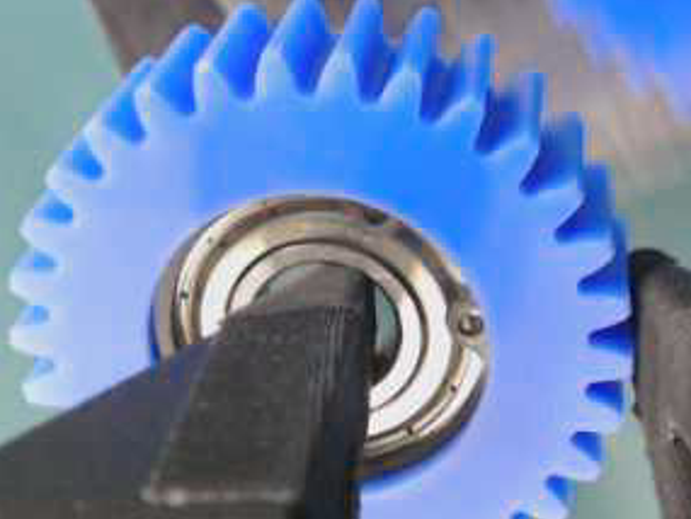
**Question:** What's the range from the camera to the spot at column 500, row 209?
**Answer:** 6.2 inches

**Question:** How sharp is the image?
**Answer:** Somewhat soft, with a blurred background

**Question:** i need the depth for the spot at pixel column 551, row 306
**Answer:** 6.3 inches

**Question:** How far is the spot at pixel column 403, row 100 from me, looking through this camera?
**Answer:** 6.1 inches

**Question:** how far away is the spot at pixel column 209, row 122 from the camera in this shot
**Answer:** 6.3 inches

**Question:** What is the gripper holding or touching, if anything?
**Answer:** A blue gear with a metal centre

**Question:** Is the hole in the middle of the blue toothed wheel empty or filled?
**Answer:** It is filled with a metal ring that looks like a bearing.

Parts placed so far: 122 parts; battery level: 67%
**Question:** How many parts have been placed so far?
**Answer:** So far, 122 parts have been placed.

